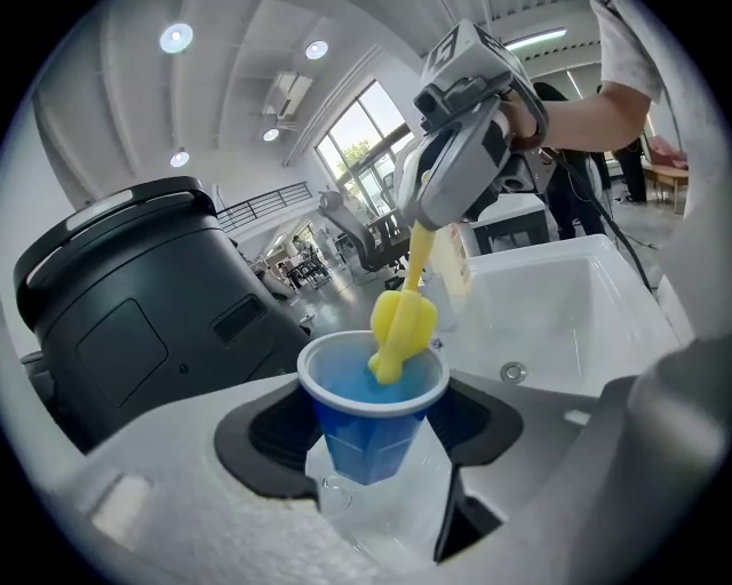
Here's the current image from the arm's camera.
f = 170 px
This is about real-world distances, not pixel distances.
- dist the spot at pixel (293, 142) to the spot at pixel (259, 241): 3626 mm
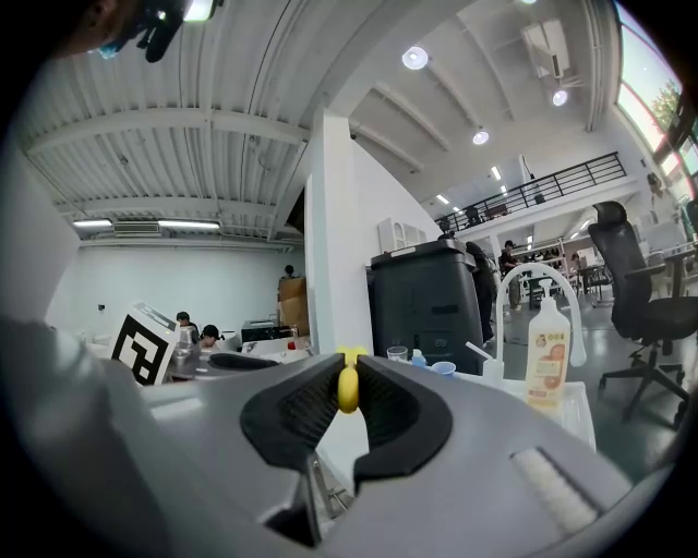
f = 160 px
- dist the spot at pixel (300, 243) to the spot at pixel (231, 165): 2342 mm
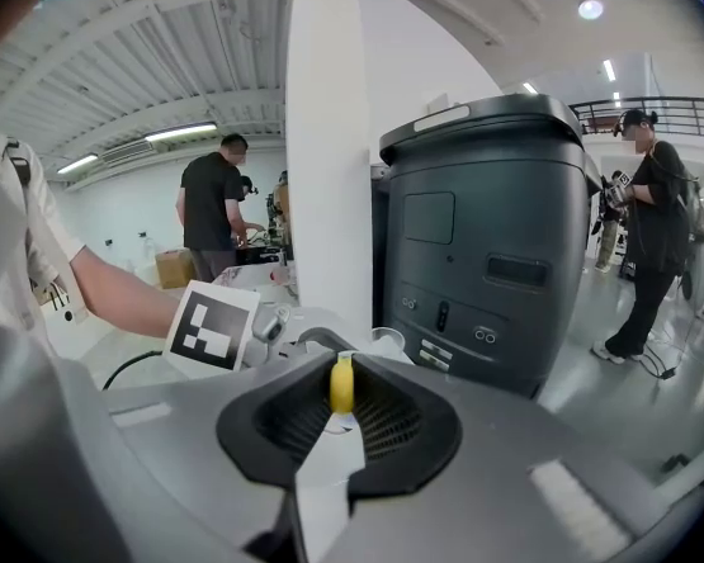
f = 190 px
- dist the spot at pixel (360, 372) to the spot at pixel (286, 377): 41 mm
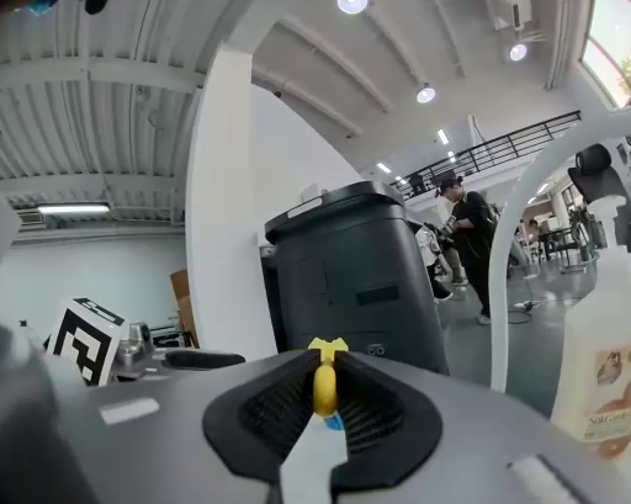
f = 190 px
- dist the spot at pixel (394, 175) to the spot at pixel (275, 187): 4915 mm
